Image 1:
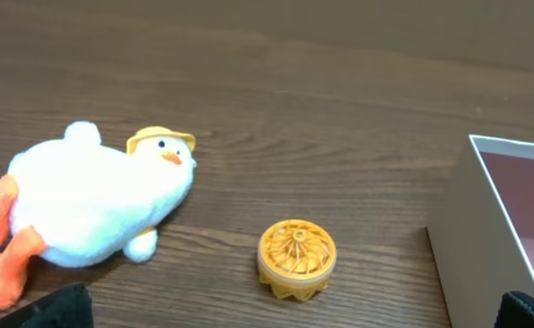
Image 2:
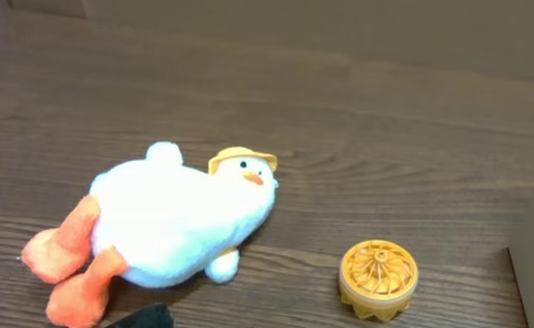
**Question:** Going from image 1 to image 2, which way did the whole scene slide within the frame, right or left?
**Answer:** Right.

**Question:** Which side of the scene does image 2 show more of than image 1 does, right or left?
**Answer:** Left.

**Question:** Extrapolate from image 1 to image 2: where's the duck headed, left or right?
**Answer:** Right.

